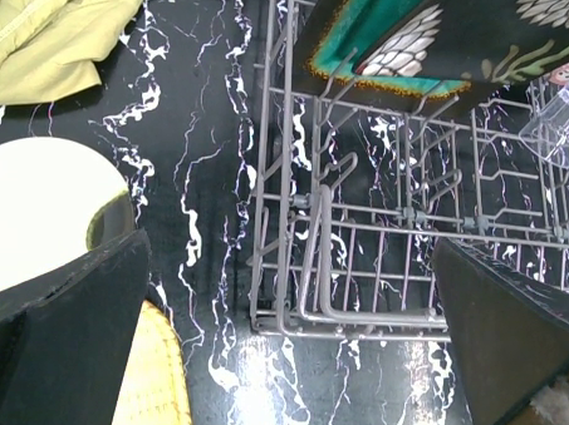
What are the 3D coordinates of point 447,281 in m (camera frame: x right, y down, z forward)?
(0.046, 0.019, 0.137)

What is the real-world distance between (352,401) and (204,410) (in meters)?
0.138

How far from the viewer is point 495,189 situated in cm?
56.3

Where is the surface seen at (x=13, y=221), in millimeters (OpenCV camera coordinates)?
(-230, 7, 421)

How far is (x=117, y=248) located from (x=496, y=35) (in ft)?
1.047

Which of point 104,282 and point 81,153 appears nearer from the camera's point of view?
point 104,282

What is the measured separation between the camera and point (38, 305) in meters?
0.090

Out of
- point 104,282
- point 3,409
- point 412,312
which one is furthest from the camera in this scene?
point 412,312

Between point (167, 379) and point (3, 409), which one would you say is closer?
point (3, 409)

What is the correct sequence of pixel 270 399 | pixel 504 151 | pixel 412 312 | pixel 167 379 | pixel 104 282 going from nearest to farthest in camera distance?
pixel 104 282, pixel 167 379, pixel 270 399, pixel 412 312, pixel 504 151

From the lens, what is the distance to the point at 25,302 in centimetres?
9.1

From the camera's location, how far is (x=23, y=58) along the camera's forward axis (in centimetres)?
43.0

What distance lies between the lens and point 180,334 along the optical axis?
44.1 cm

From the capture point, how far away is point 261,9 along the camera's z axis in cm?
53.6

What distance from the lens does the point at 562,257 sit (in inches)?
22.37

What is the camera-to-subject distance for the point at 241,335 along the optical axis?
0.455 meters

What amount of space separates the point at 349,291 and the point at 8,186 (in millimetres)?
325

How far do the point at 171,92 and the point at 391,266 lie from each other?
28.6 centimetres

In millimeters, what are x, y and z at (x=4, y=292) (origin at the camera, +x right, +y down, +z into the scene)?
(-55, 16, 98)

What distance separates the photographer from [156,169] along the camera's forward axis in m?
0.466

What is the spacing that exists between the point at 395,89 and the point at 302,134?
0.349ft

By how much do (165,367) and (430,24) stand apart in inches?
13.08

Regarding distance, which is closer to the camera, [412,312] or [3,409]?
[3,409]
